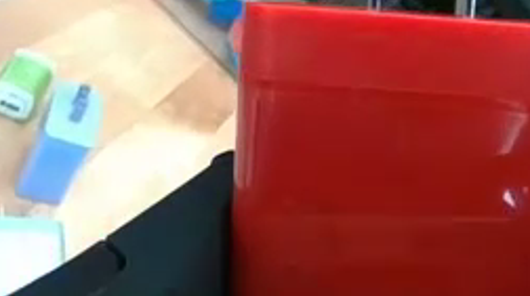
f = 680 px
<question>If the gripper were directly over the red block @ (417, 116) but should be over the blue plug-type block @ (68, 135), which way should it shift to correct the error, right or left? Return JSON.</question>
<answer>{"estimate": "left"}</answer>
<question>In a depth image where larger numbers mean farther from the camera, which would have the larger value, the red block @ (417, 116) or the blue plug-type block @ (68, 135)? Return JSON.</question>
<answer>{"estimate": "the blue plug-type block"}</answer>
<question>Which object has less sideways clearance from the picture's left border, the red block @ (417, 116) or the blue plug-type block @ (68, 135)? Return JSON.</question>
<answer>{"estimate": "the blue plug-type block"}</answer>
